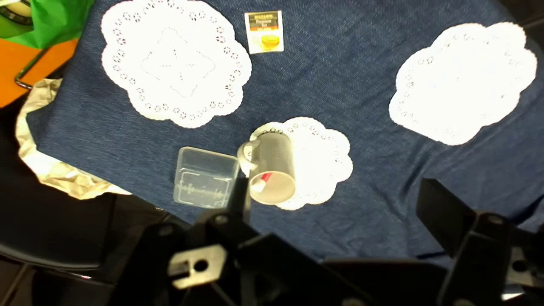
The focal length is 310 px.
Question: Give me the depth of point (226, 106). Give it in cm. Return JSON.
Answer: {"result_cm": 58.7}

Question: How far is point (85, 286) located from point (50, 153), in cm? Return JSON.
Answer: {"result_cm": 132.9}

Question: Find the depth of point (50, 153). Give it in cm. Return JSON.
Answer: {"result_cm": 66.0}

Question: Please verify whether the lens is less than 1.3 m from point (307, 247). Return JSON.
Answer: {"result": true}

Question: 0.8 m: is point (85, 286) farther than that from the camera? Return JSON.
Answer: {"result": true}

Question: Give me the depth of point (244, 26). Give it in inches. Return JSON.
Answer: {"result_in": 19.3}

